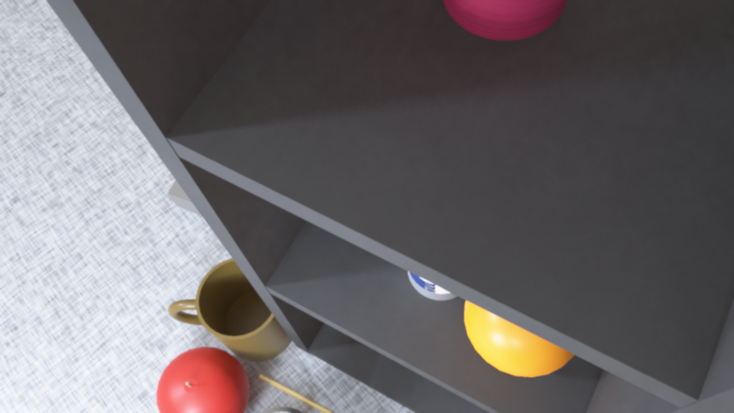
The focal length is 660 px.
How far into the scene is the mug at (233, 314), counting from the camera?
658mm
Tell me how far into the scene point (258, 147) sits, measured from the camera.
265mm
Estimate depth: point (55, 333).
666mm
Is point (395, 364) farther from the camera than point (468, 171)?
yes
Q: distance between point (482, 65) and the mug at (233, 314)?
455mm
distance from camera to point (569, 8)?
284mm
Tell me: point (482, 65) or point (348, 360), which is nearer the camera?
point (482, 65)
